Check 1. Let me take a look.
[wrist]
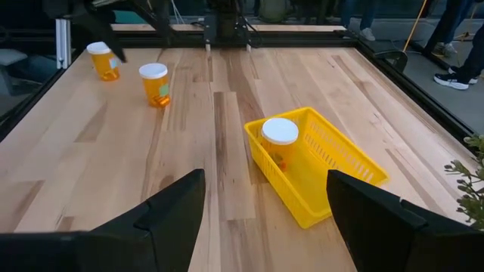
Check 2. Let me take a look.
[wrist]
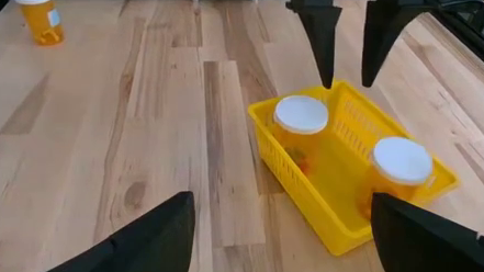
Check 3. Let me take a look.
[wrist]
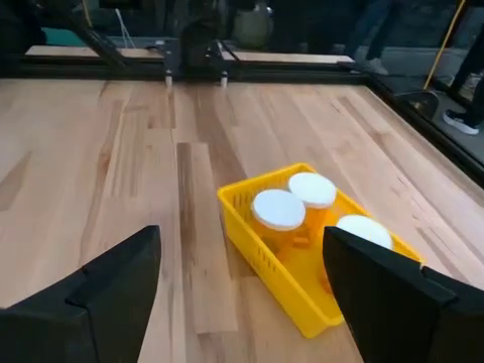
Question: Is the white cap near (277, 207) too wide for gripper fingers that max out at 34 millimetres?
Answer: yes

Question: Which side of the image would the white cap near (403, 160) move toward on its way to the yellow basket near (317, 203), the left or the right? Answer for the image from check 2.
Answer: left

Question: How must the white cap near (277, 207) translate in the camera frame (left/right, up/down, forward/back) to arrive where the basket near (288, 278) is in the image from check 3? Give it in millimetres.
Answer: right by 1 millimetre, then down by 50 millimetres, then back by 38 millimetres

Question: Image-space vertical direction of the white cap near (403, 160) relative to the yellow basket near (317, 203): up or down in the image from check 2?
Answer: up

